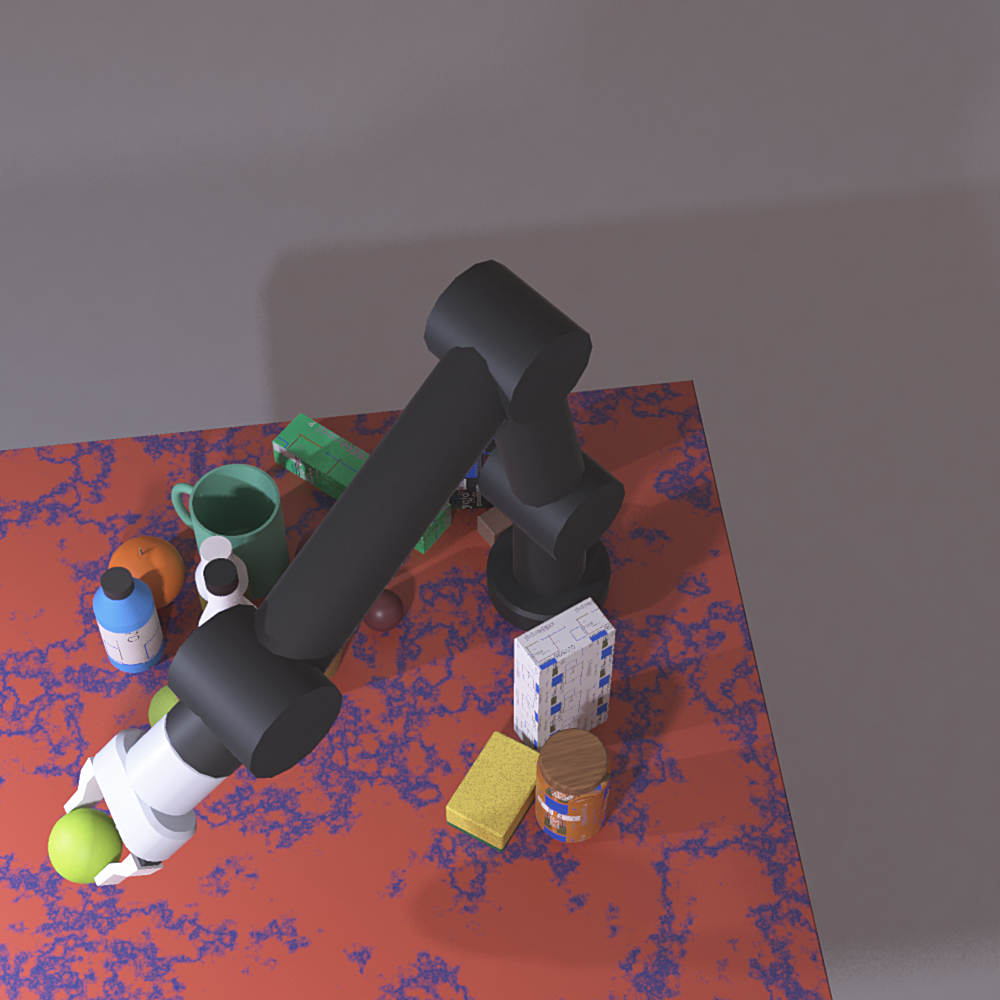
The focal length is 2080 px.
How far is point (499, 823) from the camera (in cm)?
191.3
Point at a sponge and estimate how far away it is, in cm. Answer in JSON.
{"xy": [495, 792], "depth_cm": 193.1}
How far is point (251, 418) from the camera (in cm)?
307.5
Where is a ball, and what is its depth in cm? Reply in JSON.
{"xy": [385, 612], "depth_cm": 203.7}
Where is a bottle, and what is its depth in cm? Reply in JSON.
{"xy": [128, 621], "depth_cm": 196.9}
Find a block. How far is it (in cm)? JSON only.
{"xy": [492, 524], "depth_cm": 210.6}
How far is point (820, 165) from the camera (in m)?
3.360
